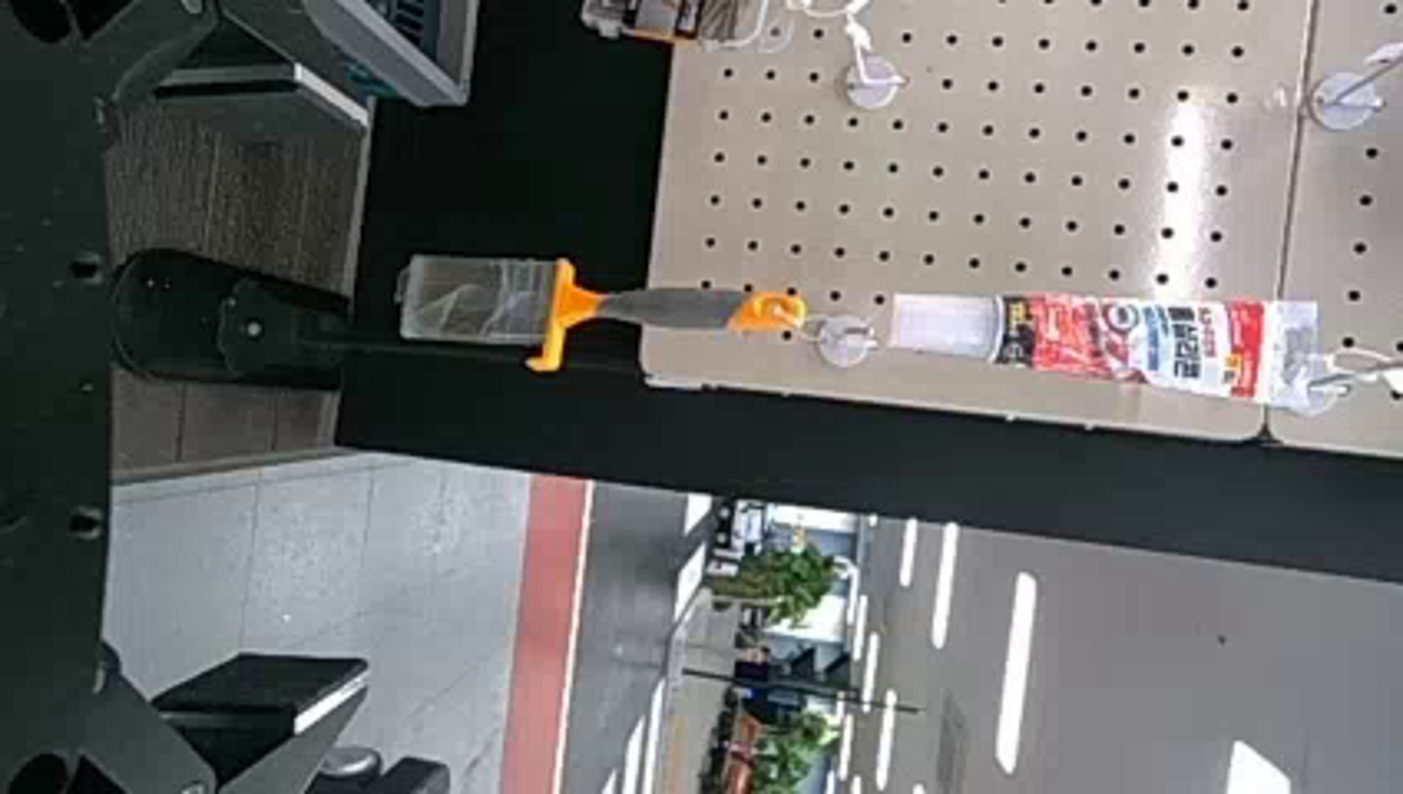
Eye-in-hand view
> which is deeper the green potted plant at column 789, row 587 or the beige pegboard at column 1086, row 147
Probably the green potted plant.
